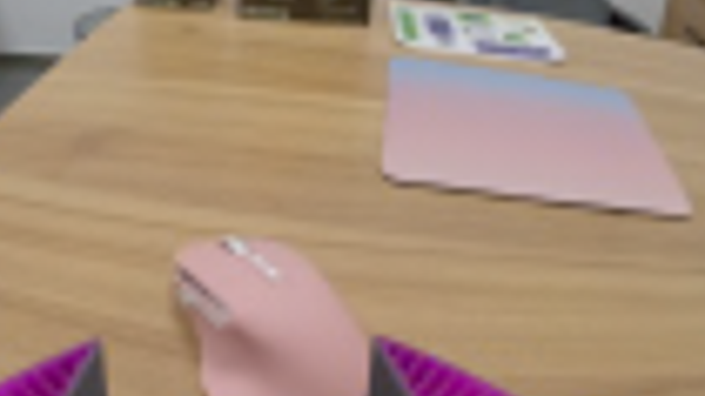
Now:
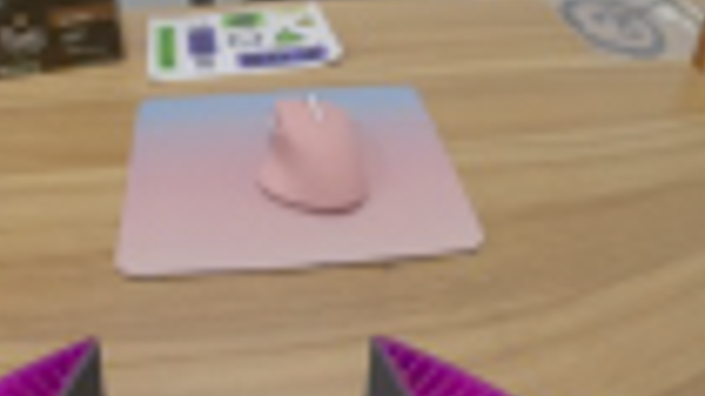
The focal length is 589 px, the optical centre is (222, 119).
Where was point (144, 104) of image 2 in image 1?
[394, 59]
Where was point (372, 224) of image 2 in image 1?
[604, 182]
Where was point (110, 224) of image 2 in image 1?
[372, 140]
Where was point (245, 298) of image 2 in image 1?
[502, 216]
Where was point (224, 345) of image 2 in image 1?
[487, 249]
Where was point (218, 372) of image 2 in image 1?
[482, 270]
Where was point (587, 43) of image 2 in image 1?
out of view
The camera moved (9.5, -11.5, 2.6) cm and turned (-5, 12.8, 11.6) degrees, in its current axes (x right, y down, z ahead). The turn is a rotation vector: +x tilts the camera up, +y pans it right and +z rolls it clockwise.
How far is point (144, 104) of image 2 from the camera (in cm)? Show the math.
In image 1: (394, 59)
Lens distortion: small
Without the rotation = (394, 59) rotated by (5, -12.8, -11.6) degrees = (240, -10)
Disparity in y = -10 - 104 = -114 px
Pixels from centre = -10 - 119 = -129 px
Depth = (focal length * move down - pixels from centre * move ahead) / disparity = (589 * (-11.5) - (-129) * 2.6) / (-114) = (-6773.5 - (-335.4)) / (-114) = -6438.1 / (-114) = 56.5 cm
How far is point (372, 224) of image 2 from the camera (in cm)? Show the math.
In image 1: (604, 182)
Lens distortion: too large to triangulate
Depth by eye ≈ 41.1 cm
